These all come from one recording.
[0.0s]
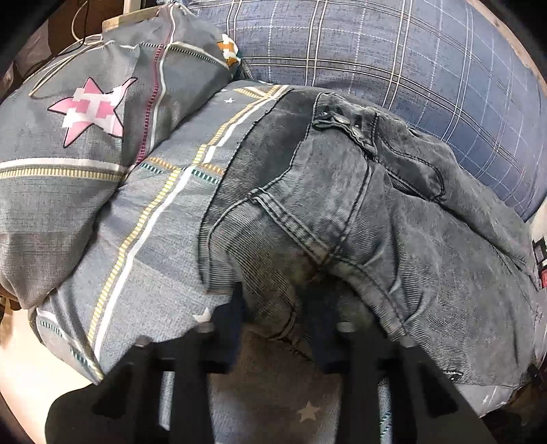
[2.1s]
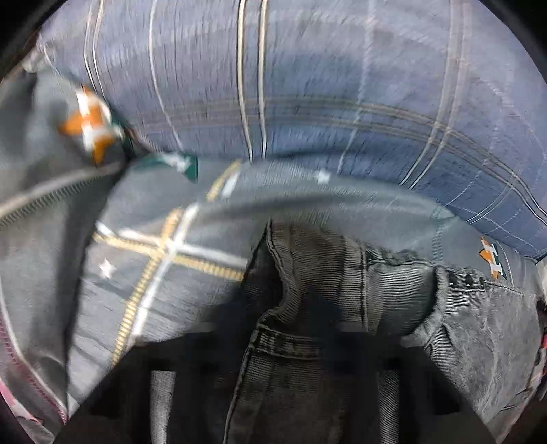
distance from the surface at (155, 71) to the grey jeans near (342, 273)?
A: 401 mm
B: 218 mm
B
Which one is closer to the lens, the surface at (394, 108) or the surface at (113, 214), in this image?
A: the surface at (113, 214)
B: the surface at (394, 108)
B
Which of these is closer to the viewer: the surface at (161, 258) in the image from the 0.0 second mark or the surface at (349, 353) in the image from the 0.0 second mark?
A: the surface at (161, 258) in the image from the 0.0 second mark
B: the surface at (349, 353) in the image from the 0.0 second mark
B
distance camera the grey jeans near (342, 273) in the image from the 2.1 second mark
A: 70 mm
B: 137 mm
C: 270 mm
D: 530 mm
B
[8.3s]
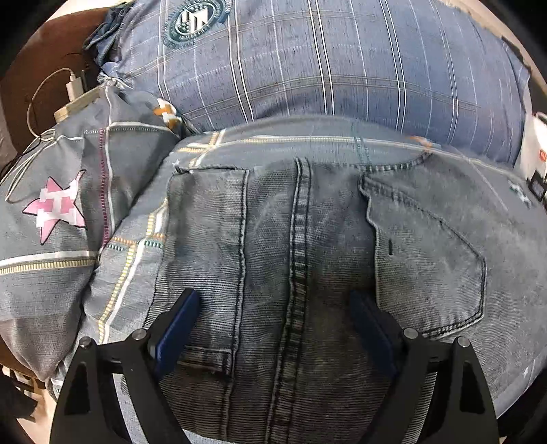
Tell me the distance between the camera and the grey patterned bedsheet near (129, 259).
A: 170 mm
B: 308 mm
A
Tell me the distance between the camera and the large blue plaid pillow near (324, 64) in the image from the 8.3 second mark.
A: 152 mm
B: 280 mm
B
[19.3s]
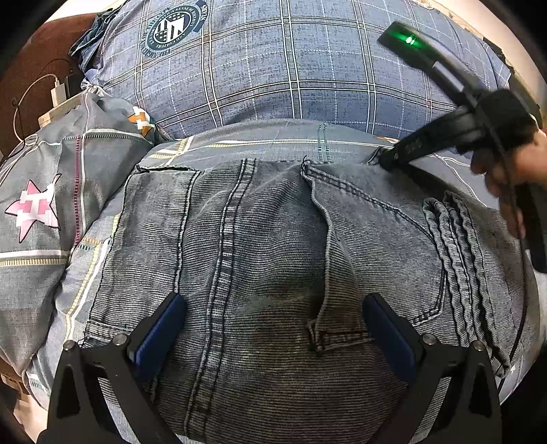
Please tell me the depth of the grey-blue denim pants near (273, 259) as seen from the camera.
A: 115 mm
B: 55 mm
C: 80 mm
A
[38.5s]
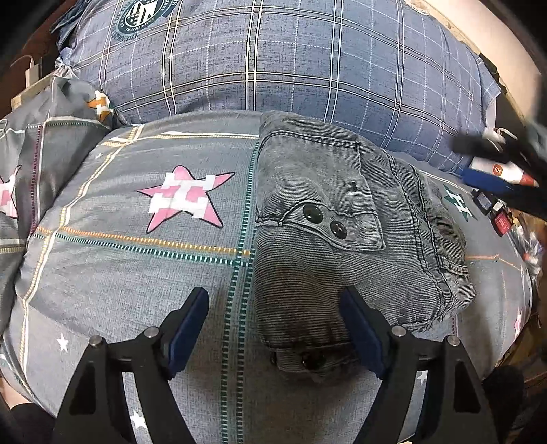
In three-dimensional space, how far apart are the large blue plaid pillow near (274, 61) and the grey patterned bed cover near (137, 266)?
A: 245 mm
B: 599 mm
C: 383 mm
C
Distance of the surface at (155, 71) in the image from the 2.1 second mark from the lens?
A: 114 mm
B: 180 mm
A
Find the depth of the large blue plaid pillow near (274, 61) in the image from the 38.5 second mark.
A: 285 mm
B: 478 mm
A
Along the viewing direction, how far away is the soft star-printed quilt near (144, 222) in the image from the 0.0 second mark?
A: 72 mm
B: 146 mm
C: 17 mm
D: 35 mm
B
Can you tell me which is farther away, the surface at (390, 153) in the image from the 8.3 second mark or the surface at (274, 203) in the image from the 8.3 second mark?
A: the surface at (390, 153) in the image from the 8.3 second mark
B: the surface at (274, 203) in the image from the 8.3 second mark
A
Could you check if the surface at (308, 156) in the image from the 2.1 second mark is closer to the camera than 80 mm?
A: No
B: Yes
A
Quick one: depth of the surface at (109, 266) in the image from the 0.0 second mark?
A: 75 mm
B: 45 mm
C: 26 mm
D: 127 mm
D
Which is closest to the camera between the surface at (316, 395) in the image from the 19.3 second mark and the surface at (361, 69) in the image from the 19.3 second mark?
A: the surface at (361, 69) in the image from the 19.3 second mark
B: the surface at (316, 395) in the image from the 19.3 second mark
B
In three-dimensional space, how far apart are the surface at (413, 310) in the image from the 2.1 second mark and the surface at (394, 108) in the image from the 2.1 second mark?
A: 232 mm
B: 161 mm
B
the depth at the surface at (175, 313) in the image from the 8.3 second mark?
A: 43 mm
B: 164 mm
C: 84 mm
C
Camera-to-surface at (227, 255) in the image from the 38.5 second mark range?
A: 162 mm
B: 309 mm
A
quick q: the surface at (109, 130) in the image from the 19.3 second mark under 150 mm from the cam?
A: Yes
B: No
B
